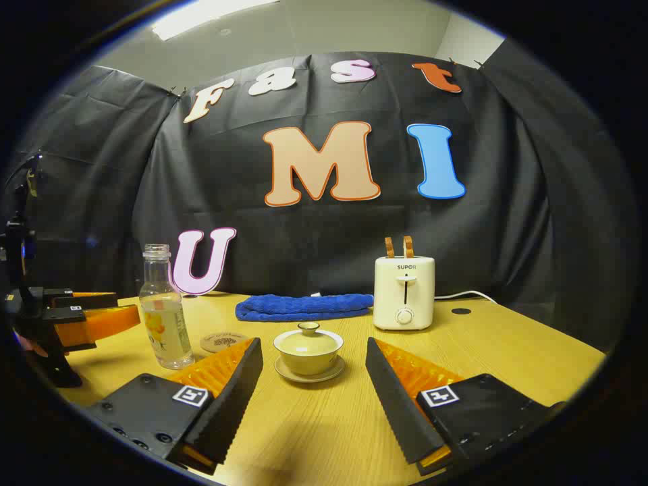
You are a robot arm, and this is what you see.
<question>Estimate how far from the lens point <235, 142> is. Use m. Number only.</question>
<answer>0.794</answer>
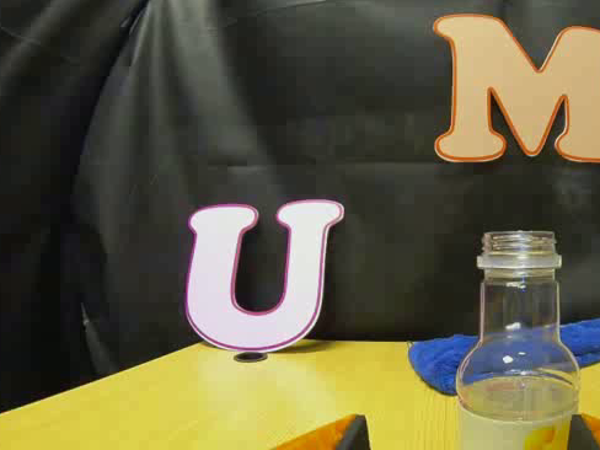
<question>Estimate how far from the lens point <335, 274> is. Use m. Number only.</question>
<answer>0.685</answer>
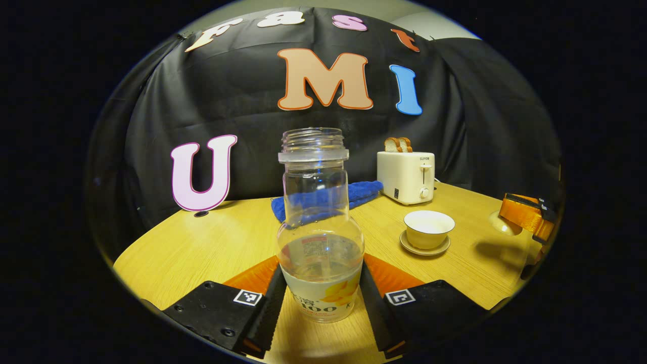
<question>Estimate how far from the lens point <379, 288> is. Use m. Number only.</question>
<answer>0.075</answer>
